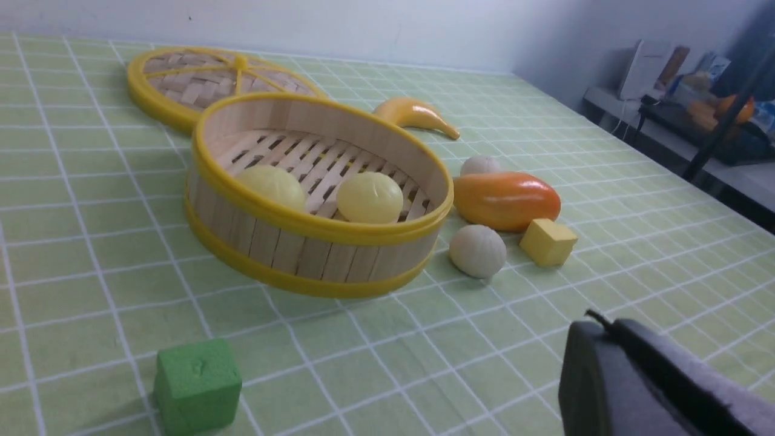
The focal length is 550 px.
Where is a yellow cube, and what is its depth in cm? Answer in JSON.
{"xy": [547, 241], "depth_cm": 52.9}
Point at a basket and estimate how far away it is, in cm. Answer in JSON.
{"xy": [315, 255], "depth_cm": 38.5}
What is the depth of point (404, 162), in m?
0.545
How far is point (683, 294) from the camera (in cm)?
58.1
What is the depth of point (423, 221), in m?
0.413
